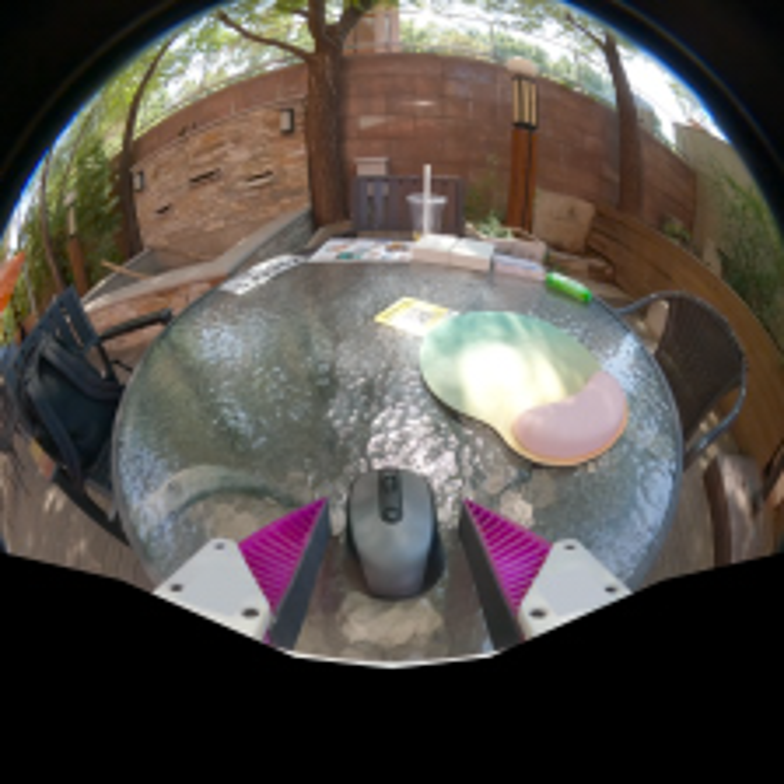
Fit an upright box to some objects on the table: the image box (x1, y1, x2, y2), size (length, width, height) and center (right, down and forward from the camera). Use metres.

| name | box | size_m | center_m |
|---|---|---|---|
| gray computer mouse | [346, 469, 444, 598] | [0.081, 0.055, 0.030] | [0.001, 0.088, 0.177] |

